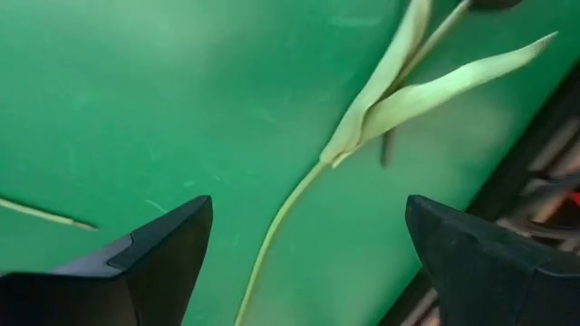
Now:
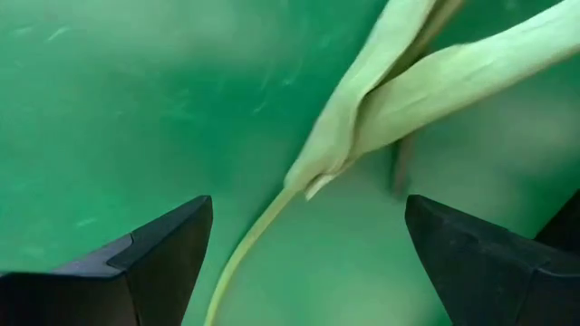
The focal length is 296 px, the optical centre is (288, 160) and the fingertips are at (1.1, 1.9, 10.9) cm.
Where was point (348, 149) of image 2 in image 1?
[358, 137]
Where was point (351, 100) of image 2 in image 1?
[359, 112]
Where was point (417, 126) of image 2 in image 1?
[395, 124]
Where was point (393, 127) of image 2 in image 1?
[383, 125]
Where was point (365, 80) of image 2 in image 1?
[367, 101]
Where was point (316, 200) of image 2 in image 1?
[338, 168]
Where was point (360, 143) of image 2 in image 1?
[365, 134]
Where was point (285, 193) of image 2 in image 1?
[319, 164]
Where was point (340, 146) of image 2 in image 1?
[353, 136]
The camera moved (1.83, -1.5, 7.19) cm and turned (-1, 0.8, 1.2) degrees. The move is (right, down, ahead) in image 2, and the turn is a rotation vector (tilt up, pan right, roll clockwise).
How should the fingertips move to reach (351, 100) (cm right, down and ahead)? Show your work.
Match in image 1: (359, 112)
Lens distortion: small
Corrected for the turn = (359, 112) rotated by (1, -0.8, -1.2) degrees = (354, 105)
Shift in y = 105 - 100 = 5 px, too small to triangulate
Depth ≈ 9.3 cm
Right of the camera = (x - centre x) × depth / focal length = (351 - 288) × 9.3 / 296 = 2.0 cm
Down from the camera = (y - centre y) × depth / focal length = (100 - 160) × 9.3 / 296 = -1.9 cm
From the fingertips = (right, down, depth) - fingertips = (2.0, -1.9, 9.3) - (1.1, 1.9, 10.9) = (0.9, -3.8, -1.6) cm
Is that point where the fingertips would close? no
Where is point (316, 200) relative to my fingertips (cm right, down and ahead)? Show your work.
Match in image 1: (338, 168)
Lens distortion: small
Corrected for the turn = (338, 168) rotated by (1, -0.8, -1.2) degrees = (334, 162)
Shift in y = 162 - 200 = -38 px
Pixels from centre = 162 - 160 = 2 px
Depth = (focal length × move down - pixels from centre × move ahead) / shift = (296 × (-1.5) - 2 × 7.19) / (-38) = (-444 - 14.38) / (-38) = -458.38 / (-38) = 12.1 cm
Right of the camera = (x - centre x) × depth / focal length = (316 - 288) × 12.1 / 296 = 1.1 cm
Down from the camera = (y - centre y) × depth / focal length = (200 - 160) × 12.1 / 296 = 1.6 cm
From the fingertips = (right, down, depth) - fingertips = (1.1, 1.6, 12.1) - (1.1, 1.9, 10.9) = (0.0, -0.3, 1.2) cm
Is that point where the fingertips would close? maybe
